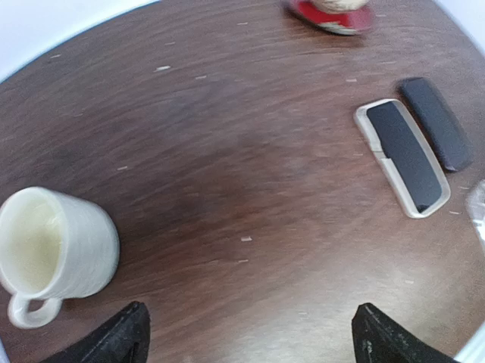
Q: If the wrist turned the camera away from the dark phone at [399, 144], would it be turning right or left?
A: left
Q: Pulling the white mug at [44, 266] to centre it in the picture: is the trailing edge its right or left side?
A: left
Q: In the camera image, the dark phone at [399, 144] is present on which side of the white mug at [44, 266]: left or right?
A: right
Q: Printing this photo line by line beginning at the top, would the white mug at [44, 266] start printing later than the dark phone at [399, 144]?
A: yes
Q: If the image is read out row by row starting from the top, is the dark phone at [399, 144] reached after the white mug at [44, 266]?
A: no
